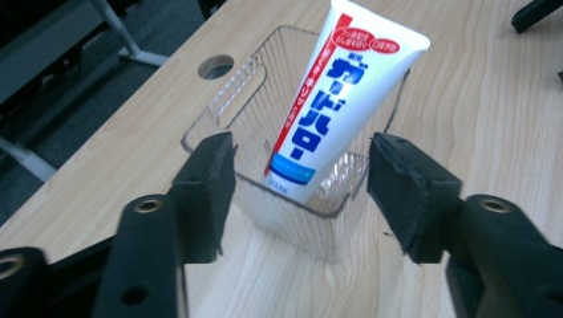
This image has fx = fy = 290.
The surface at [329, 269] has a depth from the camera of 0.21 m.
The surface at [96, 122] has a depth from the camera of 1.46 m.
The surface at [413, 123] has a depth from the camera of 0.27 m.
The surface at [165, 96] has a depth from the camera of 0.37 m.
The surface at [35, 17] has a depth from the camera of 1.33 m.
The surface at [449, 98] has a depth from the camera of 0.28 m.
